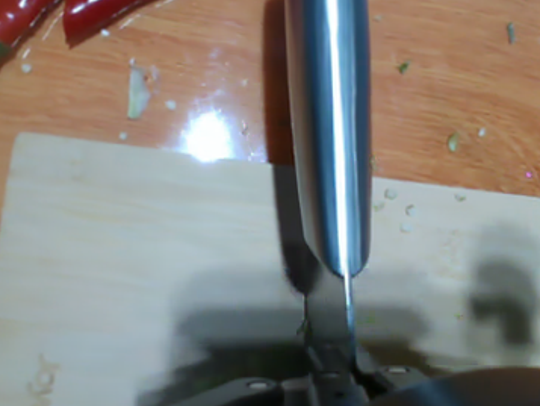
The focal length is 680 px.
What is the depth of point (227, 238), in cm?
26.7
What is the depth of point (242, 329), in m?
0.264
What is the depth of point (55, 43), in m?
0.290
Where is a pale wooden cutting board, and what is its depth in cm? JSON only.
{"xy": [142, 284], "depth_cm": 26.5}
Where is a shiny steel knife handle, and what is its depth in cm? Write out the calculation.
Position in the image: (327, 24)
Edges: (294, 136), (369, 133)
Apparent size = √((369 - 294)² + (136 - 133)²) = 75 px
Actual size ≈ 2.0 cm
Distance from the camera = focal length · actual size / apparent size = 680 · 2.0 / 75 = 18.1 cm
